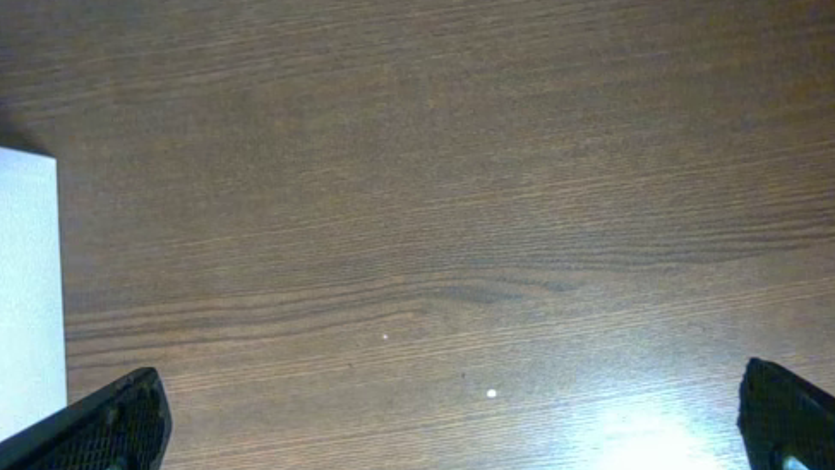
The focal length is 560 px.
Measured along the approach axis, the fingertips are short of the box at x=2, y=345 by 0.169 metres.
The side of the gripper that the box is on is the left.
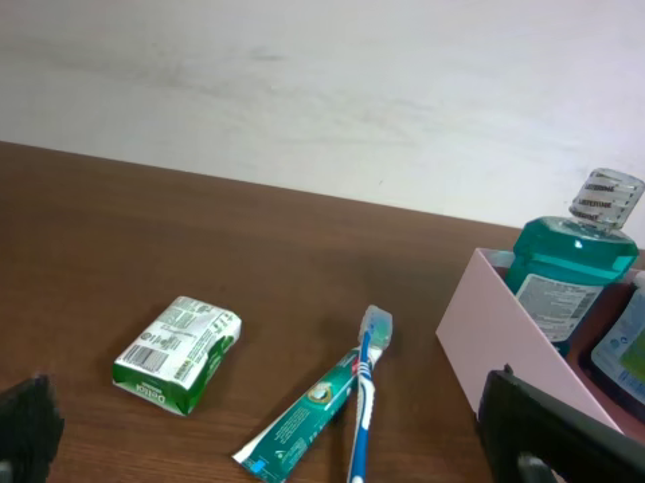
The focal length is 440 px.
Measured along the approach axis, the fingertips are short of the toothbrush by 0.208 metres.
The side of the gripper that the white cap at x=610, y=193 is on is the right.
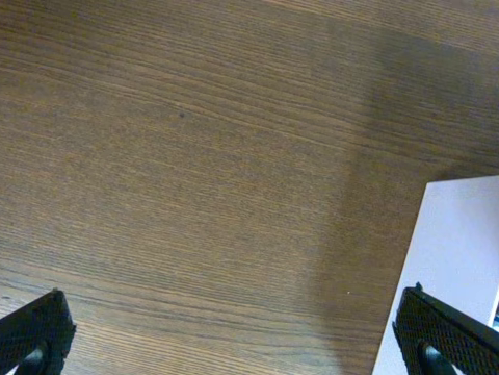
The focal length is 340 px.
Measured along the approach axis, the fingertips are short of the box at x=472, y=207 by 0.112 metres.
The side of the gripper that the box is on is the right.
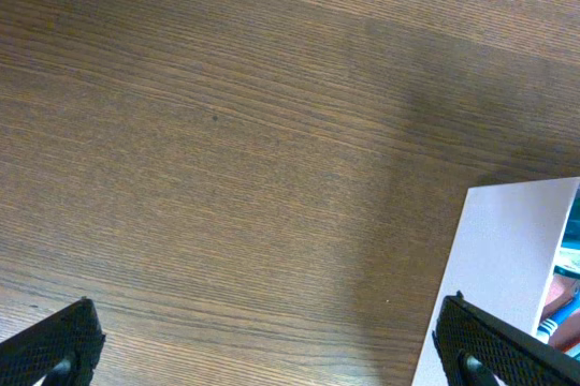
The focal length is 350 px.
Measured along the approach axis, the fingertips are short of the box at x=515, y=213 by 0.112 metres.
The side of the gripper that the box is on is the right.
